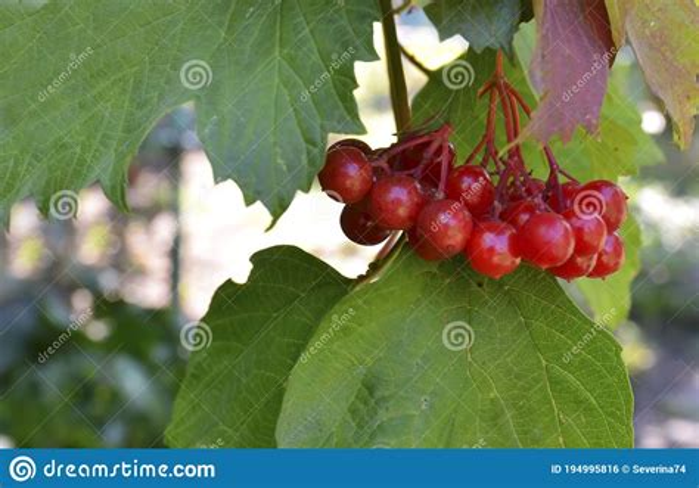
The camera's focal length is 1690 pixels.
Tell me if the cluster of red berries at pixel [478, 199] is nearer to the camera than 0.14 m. no
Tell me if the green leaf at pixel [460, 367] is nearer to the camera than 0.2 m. no
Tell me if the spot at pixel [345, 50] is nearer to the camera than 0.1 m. no
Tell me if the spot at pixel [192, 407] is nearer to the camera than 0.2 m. no
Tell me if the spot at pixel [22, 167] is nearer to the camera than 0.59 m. yes
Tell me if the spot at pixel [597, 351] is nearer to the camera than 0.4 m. yes
